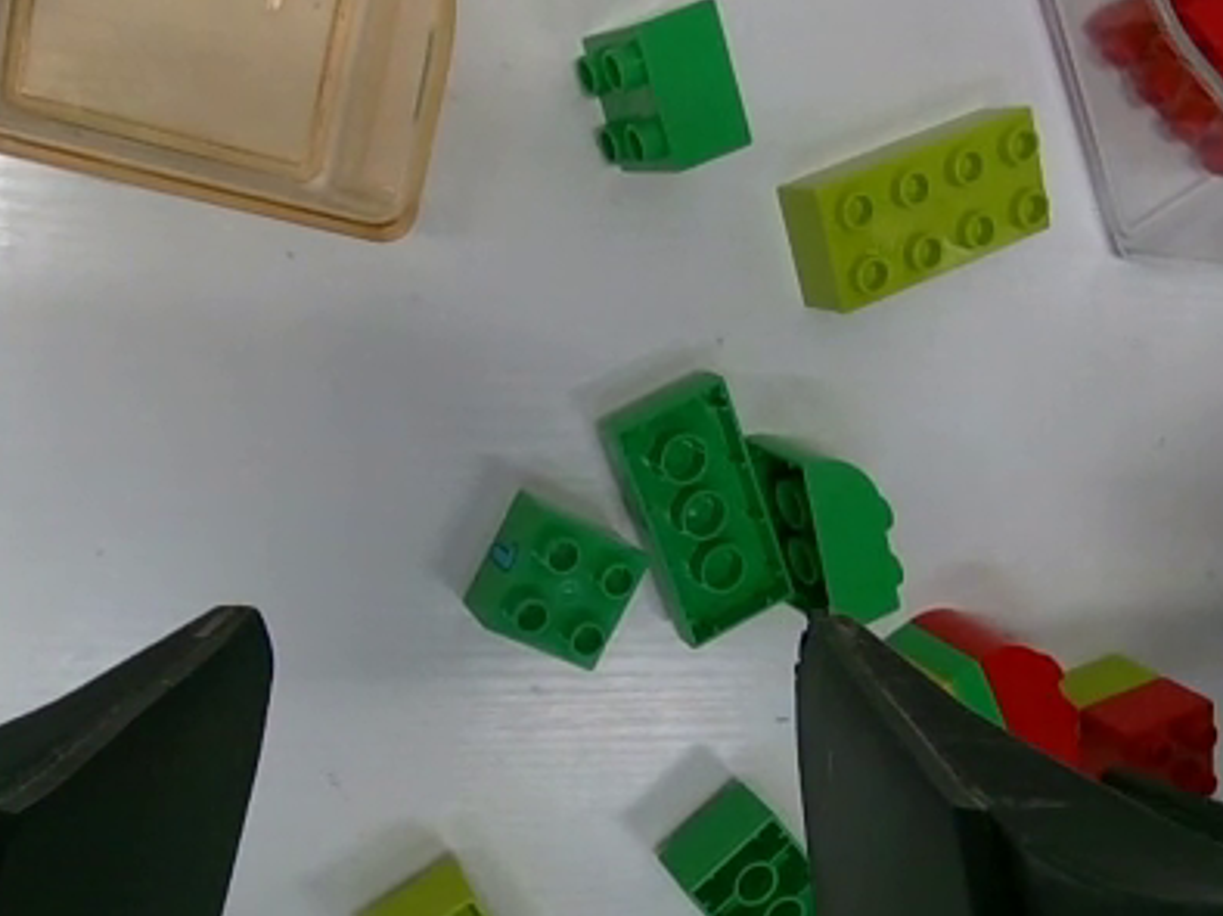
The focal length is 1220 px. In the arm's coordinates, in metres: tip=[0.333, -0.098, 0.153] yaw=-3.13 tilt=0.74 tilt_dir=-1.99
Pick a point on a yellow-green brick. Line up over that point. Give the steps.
Yellow-green brick: pixel (938, 200)
Where the gripper would land: (309, 446)
Gap right in the picture ~ 0.151 m
Gap up in the picture ~ 0.056 m
Picture right, in the arm's axes = (cos(yaw), sin(yaw)) = (cos(-3.13), sin(-3.13)) = (-1.000, -0.012)
Picture up, in the arm's axes = (-sin(yaw), cos(yaw)) = (0.012, -1.000)
Move = gap right * picture right + gap up * picture up = 0.151 * (-1.000, -0.012) + 0.056 * (0.012, -1.000) = (-0.150, -0.058) m
New position = tip + move = (0.333, -0.098) + (-0.150, -0.058) = (0.183, -0.156) m
Distance to move = sqrt((-0.150)**2 + (-0.058)**2) = 0.161 m
Lined up to begin with (within 0.02 m)? 0.161 >= 0.02, so no
